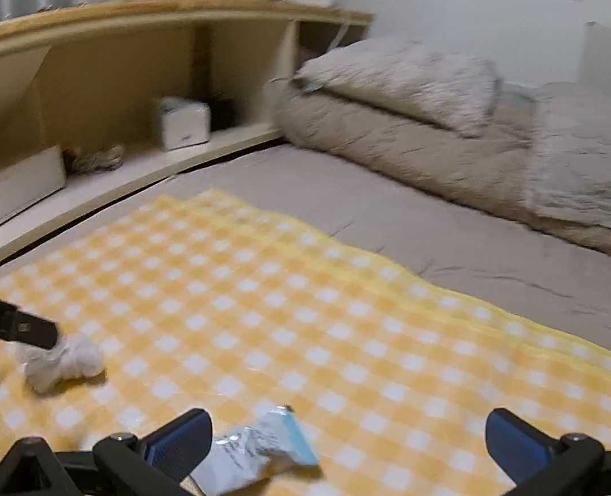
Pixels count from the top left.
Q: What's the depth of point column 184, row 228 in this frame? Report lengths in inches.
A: 22.2
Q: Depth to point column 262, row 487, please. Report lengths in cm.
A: 26.3
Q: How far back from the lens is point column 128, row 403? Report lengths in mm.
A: 315
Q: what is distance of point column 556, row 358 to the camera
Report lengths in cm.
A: 36.3
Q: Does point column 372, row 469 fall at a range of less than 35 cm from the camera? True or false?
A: True.
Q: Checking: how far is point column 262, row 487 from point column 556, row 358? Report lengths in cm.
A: 31.1
